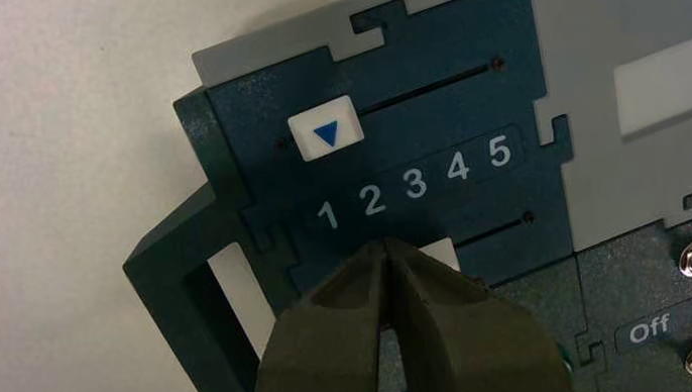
<question>What's the camera depth reading for the top slider at [325, 133]? Use a full sentence.</question>
<answer>The distance between the camera and the top slider at [325, 133] comes out to 4.6 inches.</answer>
<question>Tell me how far it is between the top slider at [325, 133] and the surface at [52, 381]. Use a full sentence.</question>
<answer>The top slider at [325, 133] and the surface at [52, 381] are 9.3 inches apart.</answer>
<question>The surface at [513, 232] closer than the surface at [52, 381]? (Y/N)</question>
<answer>Y.</answer>
<question>Which is farther away in this picture, the surface at [79, 360] or the surface at [611, 335]? Use a full sentence.</question>
<answer>Out of the surface at [79, 360] and the surface at [611, 335], the one further from the camera is the surface at [79, 360].</answer>
<question>Which is closer to where the photo was taken from, the surface at [571, 154] or the surface at [338, 387]? Use a full sentence.</question>
<answer>Depth-wise, of the surface at [571, 154] and the surface at [338, 387], the nearer is the surface at [338, 387].</answer>
<question>What distance separates the surface at [338, 96] from the camera? Use a full sentence.</question>
<answer>The surface at [338, 96] appears at a camera distance of 5.0 inches.</answer>
